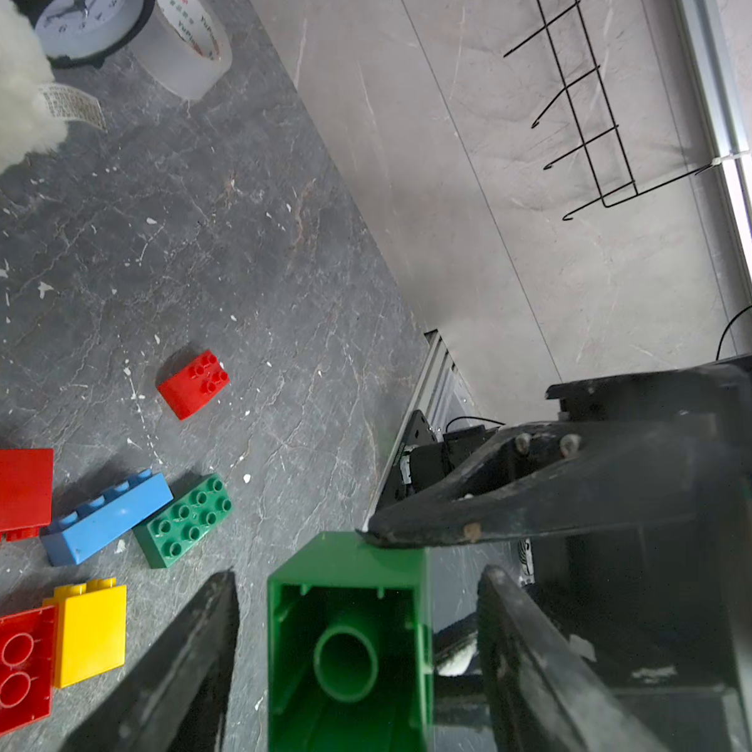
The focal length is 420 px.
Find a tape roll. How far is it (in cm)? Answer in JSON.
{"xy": [180, 45], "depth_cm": 39.6}
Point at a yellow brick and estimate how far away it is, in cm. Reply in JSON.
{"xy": [89, 604], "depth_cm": 23.0}
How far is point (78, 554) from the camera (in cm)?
23.5
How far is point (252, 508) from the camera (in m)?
0.371
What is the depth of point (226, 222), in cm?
44.8
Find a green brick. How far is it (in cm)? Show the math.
Location: (185, 521)
Edge pixels: (172, 503), (199, 541)
Size in the image = sqrt((199 - 172)^2 + (541 - 503)^2) = 47 px
Real size ≈ 3.3 cm
Distance from the camera = focal length * real size / size in the image = 420 * 3.3 / 47 = 29.5 cm
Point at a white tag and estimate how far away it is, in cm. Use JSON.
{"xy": [72, 105], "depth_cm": 24.3}
